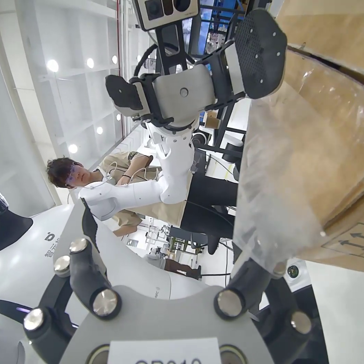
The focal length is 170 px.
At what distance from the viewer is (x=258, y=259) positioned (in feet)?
0.233

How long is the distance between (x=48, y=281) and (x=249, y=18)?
0.469 m

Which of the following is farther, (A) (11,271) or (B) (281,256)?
(A) (11,271)

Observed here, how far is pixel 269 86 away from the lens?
0.124 meters

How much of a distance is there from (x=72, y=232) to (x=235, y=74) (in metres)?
0.170

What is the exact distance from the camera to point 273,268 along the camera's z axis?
0.069 meters

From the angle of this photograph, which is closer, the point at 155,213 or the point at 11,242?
the point at 11,242

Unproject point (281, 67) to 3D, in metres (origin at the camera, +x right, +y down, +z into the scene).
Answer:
(0.072, -0.082, 0.116)

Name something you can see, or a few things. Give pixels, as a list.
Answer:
- box (338,120)
- tape (269,193)

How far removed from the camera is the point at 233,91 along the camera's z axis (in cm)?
15.3

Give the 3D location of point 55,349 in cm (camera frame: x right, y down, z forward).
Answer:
(-4.4, 5.9, 5.2)

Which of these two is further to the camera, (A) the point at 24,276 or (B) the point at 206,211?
(B) the point at 206,211

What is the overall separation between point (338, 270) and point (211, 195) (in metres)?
0.660

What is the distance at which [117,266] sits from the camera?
403mm

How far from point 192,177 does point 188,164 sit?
52.3cm

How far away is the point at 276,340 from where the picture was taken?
0.199ft

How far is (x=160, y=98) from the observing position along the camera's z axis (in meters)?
0.166

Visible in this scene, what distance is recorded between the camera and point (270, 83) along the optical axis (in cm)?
12.3
